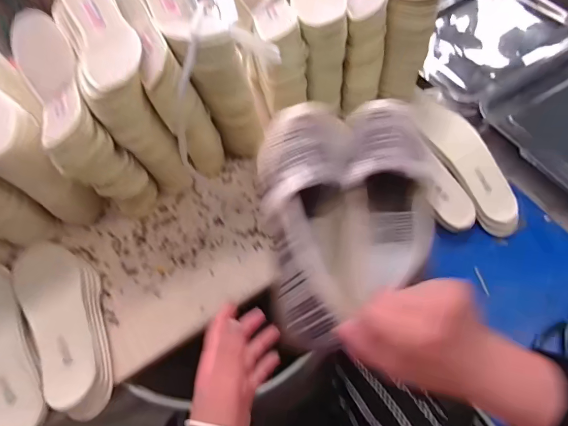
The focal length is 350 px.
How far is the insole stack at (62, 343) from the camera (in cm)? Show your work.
Endpoints: (41, 242), (91, 419)
Actual span ≈ 26.0 cm
Span in the image = √((91 − 41)² + (419 − 242)²) = 184 px
Depth = focal length × actual span ÷ span in the image = 350 × 26.0 ÷ 184 = 49.5 cm
